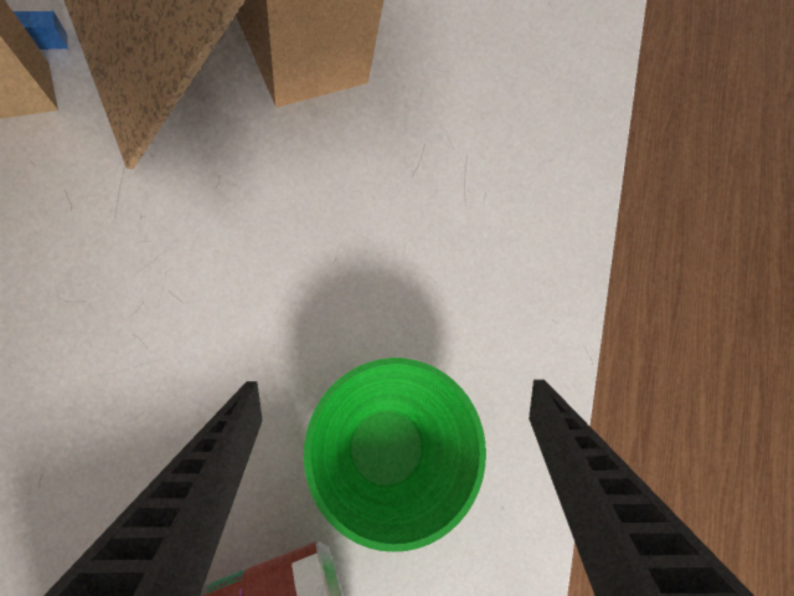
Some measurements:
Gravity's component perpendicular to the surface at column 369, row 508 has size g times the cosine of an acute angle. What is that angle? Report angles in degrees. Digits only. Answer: 56
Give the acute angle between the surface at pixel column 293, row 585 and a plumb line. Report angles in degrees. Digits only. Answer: 38
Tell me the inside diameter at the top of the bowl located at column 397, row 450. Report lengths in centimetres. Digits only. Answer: 7.6
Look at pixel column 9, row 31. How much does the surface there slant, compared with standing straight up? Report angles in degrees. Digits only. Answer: 0
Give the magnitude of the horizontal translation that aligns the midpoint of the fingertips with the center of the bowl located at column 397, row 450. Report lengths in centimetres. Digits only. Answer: 2.2
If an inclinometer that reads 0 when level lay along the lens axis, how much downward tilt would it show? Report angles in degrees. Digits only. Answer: 72
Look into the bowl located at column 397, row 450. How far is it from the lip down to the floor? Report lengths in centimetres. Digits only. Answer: 3.1
